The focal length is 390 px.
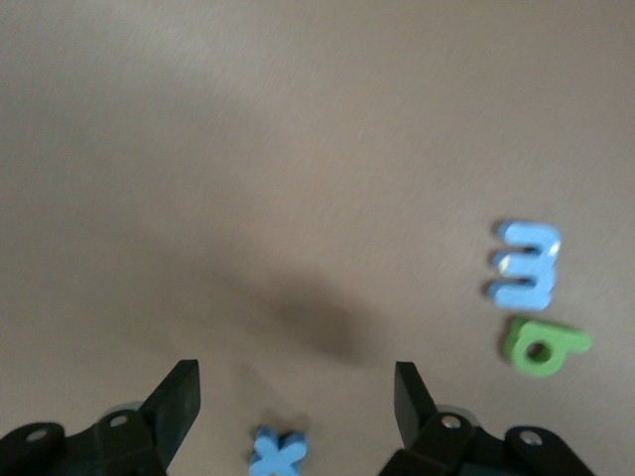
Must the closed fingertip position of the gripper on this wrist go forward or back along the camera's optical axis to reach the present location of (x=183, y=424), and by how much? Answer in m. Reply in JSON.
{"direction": "back", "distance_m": 0.029}

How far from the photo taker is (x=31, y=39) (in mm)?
159

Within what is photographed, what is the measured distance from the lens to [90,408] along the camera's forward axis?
183mm

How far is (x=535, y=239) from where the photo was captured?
161 mm

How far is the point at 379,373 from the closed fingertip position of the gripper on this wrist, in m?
0.040

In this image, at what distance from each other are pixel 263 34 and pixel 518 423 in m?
0.210

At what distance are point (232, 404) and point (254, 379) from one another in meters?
0.017

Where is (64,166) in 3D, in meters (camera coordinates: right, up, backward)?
(-0.112, 0.033, -0.166)

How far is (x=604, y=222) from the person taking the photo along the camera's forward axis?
16.7cm

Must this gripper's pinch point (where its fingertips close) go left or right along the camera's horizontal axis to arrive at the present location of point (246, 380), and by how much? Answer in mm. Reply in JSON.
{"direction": "left", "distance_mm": 24}

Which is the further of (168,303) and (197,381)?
(168,303)

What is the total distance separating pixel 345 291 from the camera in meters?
0.173

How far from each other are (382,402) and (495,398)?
53 mm

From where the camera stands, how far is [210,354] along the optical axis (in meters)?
0.178

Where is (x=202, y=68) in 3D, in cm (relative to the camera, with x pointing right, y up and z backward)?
(-4.9, 7.2, -16.0)

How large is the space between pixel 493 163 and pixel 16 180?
208 mm

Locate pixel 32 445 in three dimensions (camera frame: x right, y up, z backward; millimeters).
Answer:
(-72, -51, -96)

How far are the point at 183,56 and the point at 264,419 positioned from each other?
0.167 metres

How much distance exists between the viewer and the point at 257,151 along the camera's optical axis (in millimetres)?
164

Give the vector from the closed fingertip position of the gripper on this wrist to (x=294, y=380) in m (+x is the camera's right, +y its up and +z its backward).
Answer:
(-0.002, -0.002, -0.015)

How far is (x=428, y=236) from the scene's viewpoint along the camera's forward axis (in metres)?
0.169

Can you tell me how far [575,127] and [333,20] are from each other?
11.1cm

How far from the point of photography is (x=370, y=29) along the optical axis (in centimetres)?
15.7
